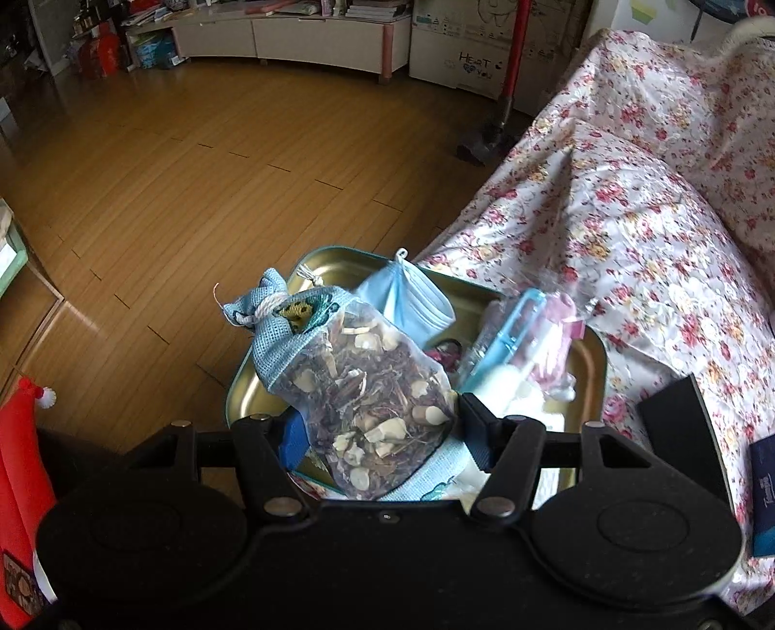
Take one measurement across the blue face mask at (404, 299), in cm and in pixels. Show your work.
Actual size: about 7.8 cm
Opposite edges: (378, 270), (437, 336)
Size in pixels = sqrt((437 - 378)^2 + (336 - 270)^2) = 89 px
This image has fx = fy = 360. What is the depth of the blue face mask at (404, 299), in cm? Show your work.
Depth = focal length * actual size / size in pixels = 360 * 7.8 / 89 = 31.6 cm
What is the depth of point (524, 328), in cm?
26.8
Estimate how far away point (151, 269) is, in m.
0.829
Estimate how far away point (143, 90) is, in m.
1.430
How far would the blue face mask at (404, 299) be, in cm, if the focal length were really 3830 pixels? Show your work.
Depth = focal length * actual size / size in pixels = 3830 * 7.8 / 89 = 335.7 cm
